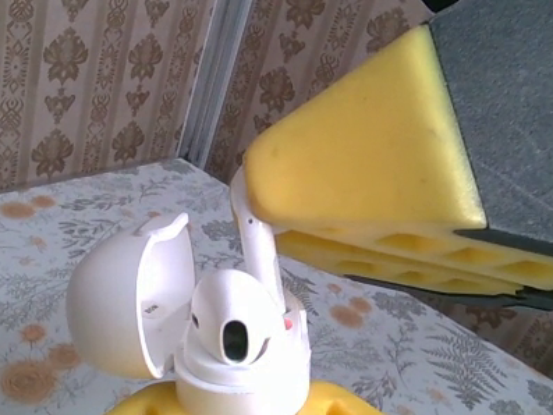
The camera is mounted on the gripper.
depth from camera for the white plastic earbud at (233,332)
Roughly is fine.
Answer:
It's 0.08 metres away.
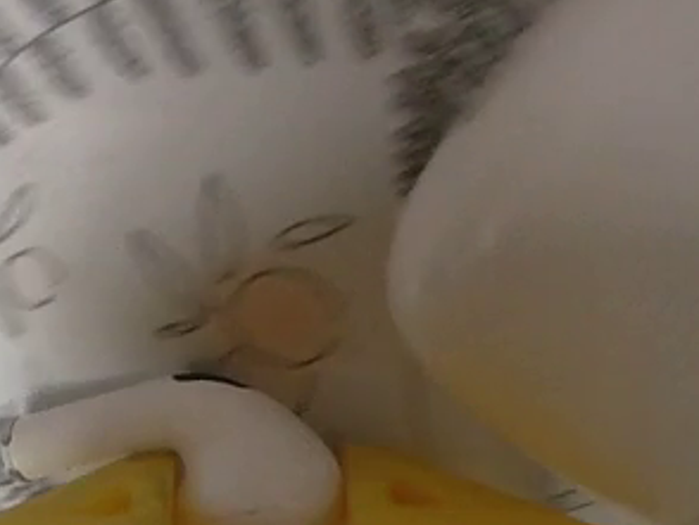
depth from camera for the white earbud at (215,452)
Roughly is fine.
Answer:
It's 0.09 metres away.
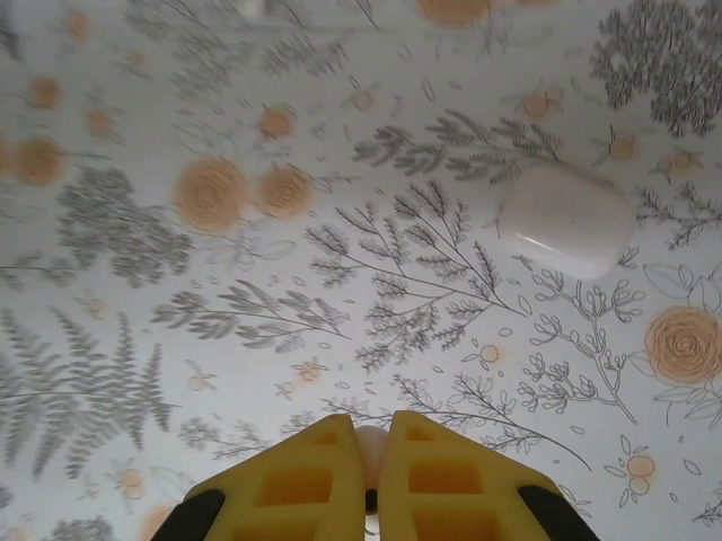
depth from camera for the earbud at (369,445)
Roughly is fine.
Answer:
It's 0.08 metres away.
